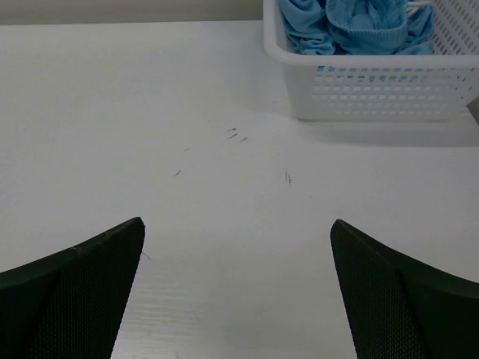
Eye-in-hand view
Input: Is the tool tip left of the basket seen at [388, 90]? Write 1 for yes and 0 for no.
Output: 1
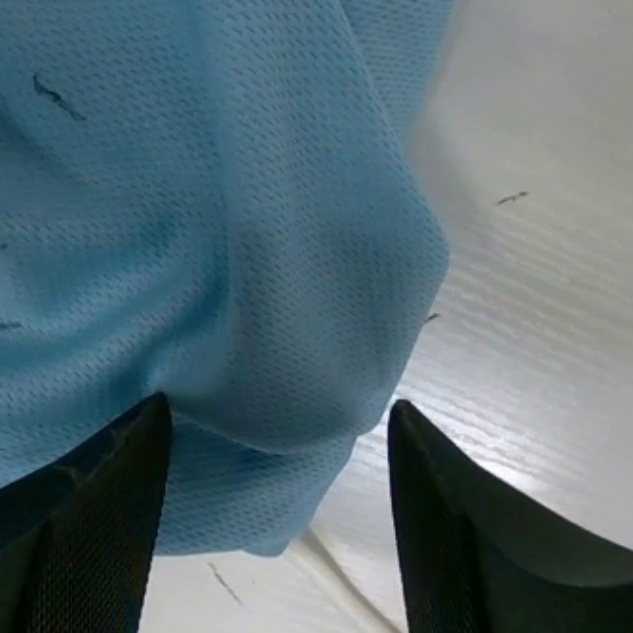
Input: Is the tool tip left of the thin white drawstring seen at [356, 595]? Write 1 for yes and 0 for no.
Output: 1
